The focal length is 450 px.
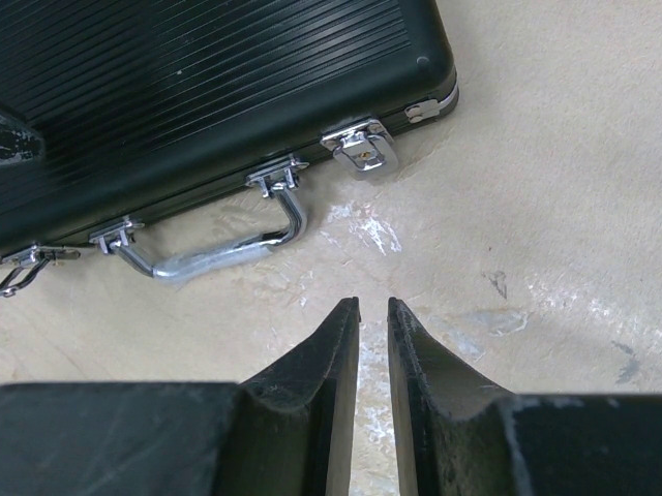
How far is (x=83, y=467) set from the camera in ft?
0.104

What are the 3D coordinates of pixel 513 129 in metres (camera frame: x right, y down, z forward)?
(0.092, -0.060, 0.219)

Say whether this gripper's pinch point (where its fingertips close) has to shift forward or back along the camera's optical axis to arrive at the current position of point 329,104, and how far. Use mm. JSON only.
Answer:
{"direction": "forward", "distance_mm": 39}

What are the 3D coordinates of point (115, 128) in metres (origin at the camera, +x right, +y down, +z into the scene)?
(-0.101, -0.056, 0.221)

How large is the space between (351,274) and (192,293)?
10.2cm

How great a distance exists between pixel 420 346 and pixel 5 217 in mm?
239

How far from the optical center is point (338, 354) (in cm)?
9.5

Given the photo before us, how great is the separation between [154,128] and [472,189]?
0.155 meters

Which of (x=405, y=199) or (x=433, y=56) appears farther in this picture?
(x=405, y=199)

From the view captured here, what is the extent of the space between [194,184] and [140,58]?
2.41 inches

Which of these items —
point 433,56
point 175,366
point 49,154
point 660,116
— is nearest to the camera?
point 433,56

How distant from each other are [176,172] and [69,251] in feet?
0.368

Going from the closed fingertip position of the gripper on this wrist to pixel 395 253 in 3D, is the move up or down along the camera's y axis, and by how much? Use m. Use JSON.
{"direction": "up", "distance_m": 0.025}

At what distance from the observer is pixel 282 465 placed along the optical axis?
0.047 metres

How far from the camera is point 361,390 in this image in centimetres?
24.6

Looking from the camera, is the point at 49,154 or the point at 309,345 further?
the point at 49,154

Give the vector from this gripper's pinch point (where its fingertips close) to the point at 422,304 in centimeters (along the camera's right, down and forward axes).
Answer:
(3.6, 0.2, 8.7)

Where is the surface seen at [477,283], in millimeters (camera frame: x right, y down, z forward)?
(75, 18, 225)

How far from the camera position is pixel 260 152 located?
0.677ft

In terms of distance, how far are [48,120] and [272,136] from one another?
121mm

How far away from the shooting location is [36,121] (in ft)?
0.779

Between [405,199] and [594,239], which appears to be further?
[405,199]

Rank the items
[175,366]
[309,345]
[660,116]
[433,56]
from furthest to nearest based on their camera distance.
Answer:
1. [175,366]
2. [660,116]
3. [433,56]
4. [309,345]

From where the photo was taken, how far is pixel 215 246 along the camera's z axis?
26.9 centimetres

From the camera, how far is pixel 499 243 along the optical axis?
0.725ft

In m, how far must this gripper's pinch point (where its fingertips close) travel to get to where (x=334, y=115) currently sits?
0.094

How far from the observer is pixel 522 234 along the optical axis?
0.217 meters
